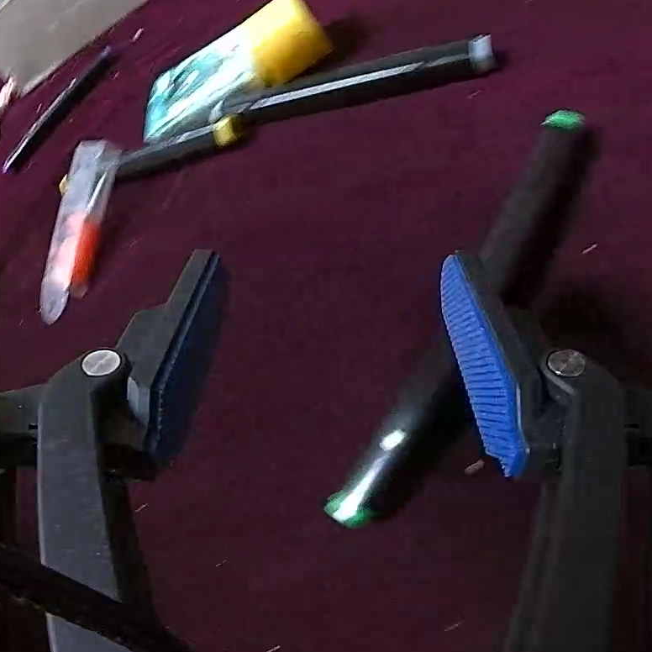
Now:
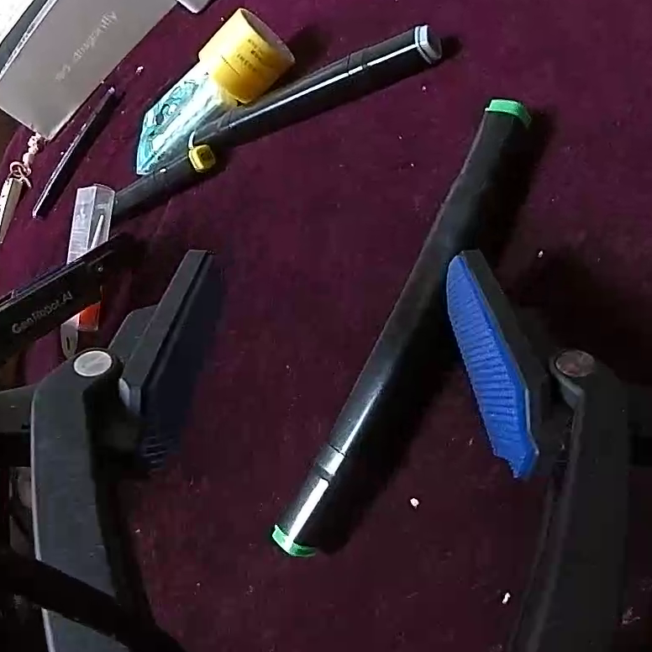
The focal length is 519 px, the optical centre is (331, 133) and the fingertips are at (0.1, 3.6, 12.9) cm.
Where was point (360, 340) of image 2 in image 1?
[409, 323]
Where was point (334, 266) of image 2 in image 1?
[374, 253]
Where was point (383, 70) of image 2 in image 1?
[433, 73]
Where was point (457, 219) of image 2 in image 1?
[523, 219]
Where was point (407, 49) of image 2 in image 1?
[462, 56]
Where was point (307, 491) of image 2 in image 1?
[368, 461]
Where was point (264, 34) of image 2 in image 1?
[308, 19]
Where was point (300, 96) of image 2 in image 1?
[346, 85]
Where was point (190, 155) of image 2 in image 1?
[215, 126]
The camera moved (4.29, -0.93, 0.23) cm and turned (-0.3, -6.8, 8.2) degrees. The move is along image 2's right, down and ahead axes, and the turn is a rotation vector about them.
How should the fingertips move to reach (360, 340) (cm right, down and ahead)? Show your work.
Same point in image 1: (409, 323)
Lens distortion: small
With the camera's turn undone = (409, 323) rotated by (0.3, 6.8, -8.2) degrees = (500, 307)
Disparity in x = 500 - 360 = 140 px
Pixels from centre = 500 - 331 = 169 px
Depth = (focal length * move right - pixels from centre * move ahead) / disparity = (519 * 4.29 - 169 * 0.23) / 140 = (2226.51 - 38.87) / 140 = 2187.64 / 140 = 15.6 cm
Right of the camera ~ 0.9 cm
Down from the camera ~ 6.6 cm
Offset = (right, down, depth) - fingertips = (0.9, 6.6, 15.6) - (0.1, 3.6, 12.9) = (0.8, 3.0, 2.7) cm
Between the fingers? no
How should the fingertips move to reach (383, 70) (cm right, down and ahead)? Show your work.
Same point in image 1: (433, 73)
Lens distortion: small
With the camera's turn undone = (433, 73) rotated by (0.3, 6.8, -8.2) degrees = (488, 50)
Disparity in x = 488 - 383 = 105 px
Pixels from centre = 488 - 331 = 157 px
Depth = (focal length * move right - pixels from centre * move ahead) / disparity = (519 * 4.29 - 157 * 0.23) / 105 = (2226.51 - 36.11) / 105 = 2190.4 / 105 = 20.9 cm
Right of the camera = (x - centre x) * depth / focal length = (383 - 331) * 20.9 / 519 = 2.1 cm
Down from the camera = (y - centre y) * depth / focal length = (70 - 133) * 20.9 / 519 = -2.5 cm
Offset = (right, down, depth) - fingertips = (2.1, -2.5, 20.9) - (0.1, 3.6, 12.9) = (2.0, -6.1, 8.0) cm
Between the fingers? no
